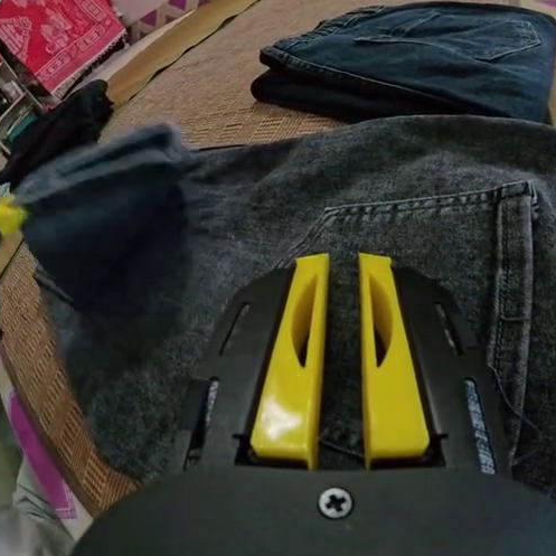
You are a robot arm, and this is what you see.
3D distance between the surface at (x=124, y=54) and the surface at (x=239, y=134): 226 centimetres.
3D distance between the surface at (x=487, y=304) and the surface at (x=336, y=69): 27 centimetres.
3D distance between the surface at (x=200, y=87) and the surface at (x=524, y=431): 65 centimetres.
